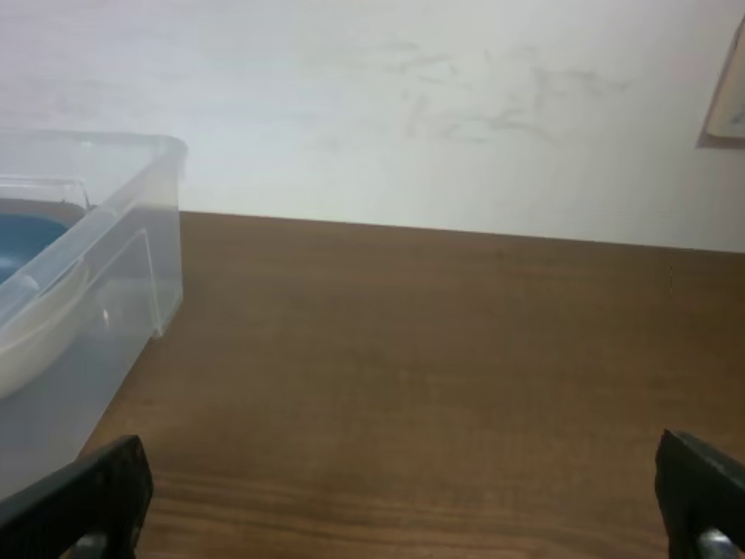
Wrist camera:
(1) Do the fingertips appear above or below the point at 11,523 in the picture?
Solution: above
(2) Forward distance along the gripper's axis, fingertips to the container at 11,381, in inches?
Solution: 4.3 in
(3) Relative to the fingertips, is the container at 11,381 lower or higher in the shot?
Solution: higher
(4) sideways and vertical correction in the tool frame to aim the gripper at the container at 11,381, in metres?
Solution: 0.169 m left; 0.063 m down
